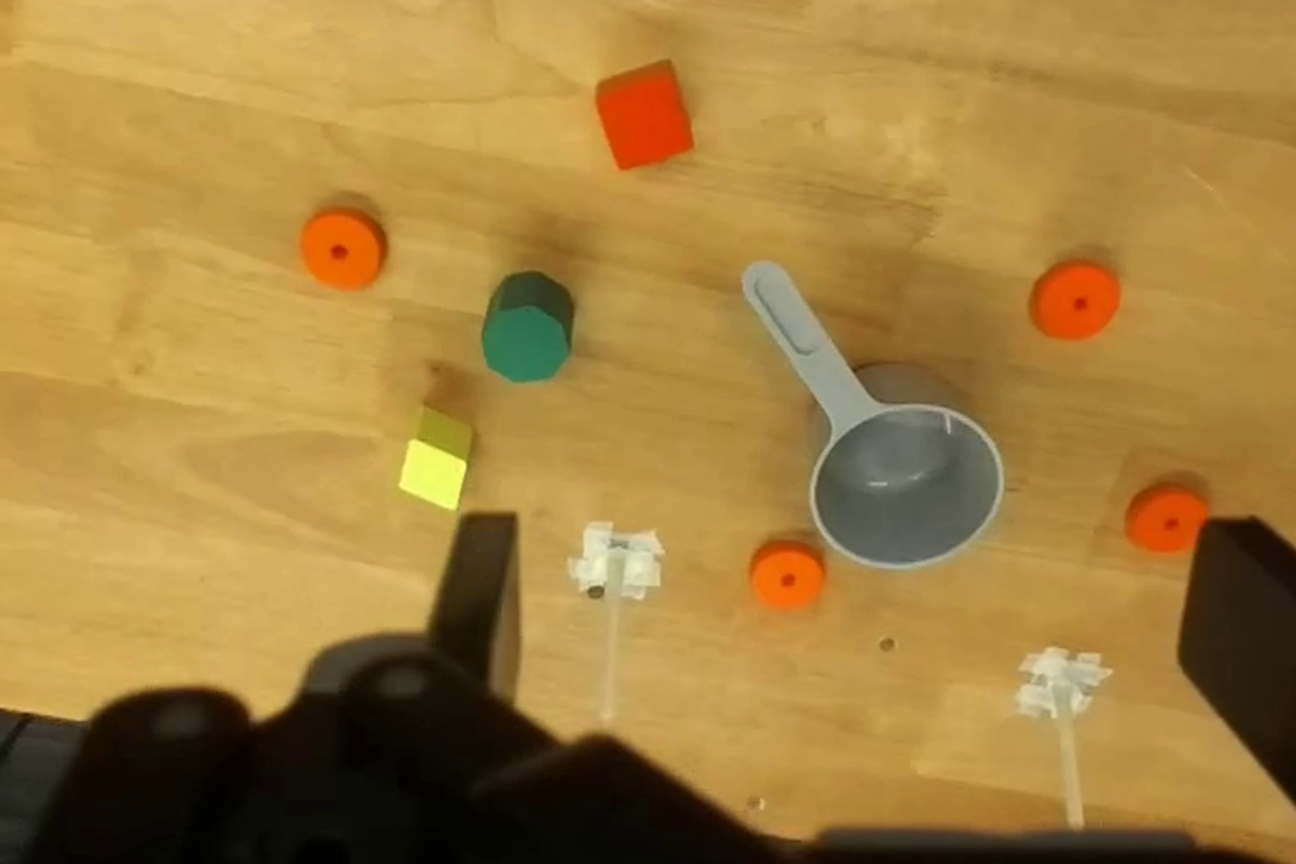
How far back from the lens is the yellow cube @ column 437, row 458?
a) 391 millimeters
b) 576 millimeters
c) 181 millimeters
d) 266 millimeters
b)
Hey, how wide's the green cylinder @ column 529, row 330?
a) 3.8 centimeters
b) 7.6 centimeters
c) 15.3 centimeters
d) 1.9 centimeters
a)
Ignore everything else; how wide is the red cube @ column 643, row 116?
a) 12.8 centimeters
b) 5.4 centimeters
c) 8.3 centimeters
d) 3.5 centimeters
d)
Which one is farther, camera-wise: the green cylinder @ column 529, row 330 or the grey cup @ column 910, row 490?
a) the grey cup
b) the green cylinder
a)
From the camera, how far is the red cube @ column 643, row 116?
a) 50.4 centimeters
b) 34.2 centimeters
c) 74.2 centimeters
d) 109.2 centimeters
a)
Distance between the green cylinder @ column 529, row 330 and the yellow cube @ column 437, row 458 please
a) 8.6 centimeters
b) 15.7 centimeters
a)
